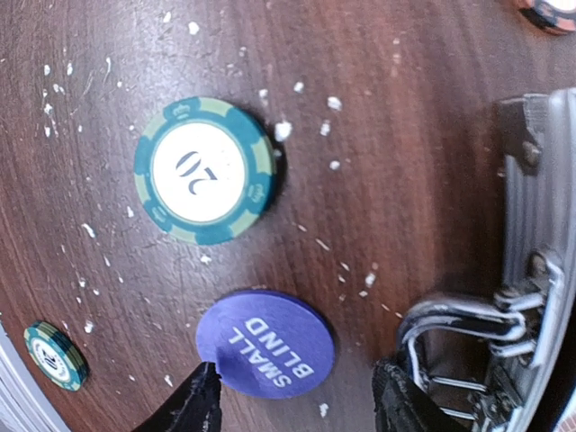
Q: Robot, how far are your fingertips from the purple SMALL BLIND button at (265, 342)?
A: 1.7 centimeters.
